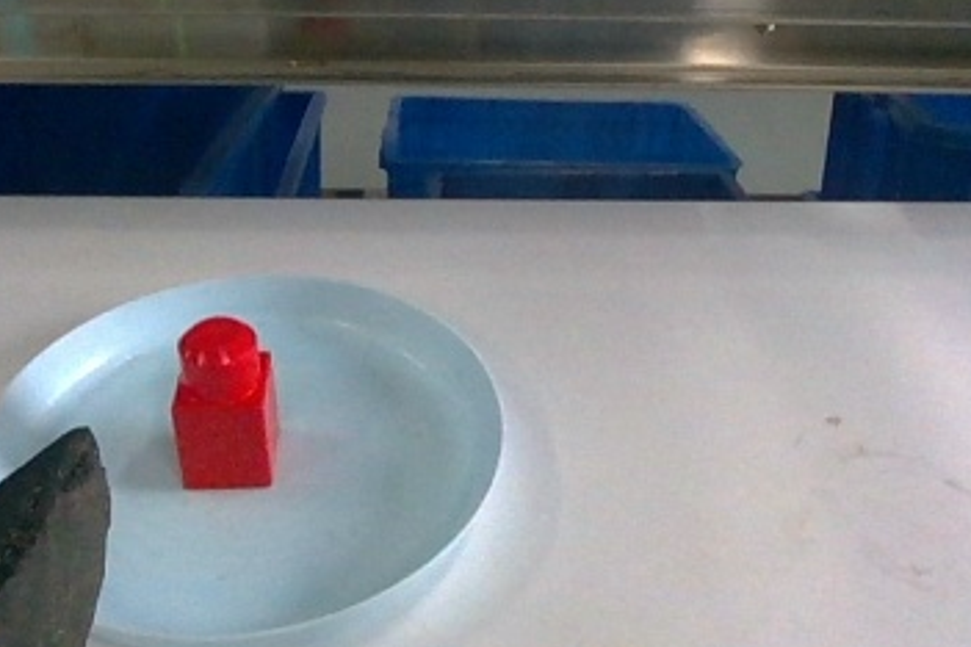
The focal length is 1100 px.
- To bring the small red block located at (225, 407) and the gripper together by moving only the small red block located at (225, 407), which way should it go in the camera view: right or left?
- right
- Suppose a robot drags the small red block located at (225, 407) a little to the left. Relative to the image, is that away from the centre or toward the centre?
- away from the centre
